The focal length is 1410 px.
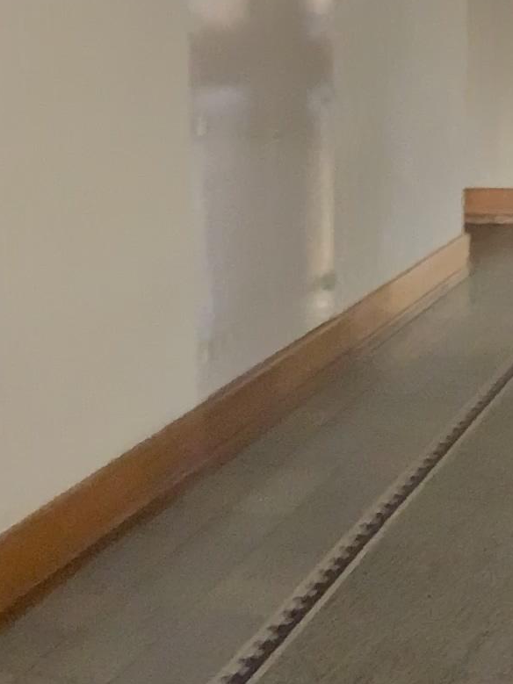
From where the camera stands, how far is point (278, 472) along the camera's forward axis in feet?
14.6

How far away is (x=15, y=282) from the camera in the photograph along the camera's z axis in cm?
345

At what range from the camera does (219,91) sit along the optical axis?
4319mm

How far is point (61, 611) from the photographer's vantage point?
11.6 ft

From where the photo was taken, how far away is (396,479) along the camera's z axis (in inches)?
171

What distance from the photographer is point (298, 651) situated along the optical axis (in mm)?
3272

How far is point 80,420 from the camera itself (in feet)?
12.5

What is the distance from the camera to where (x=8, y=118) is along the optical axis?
11.0ft

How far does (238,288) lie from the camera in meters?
4.64
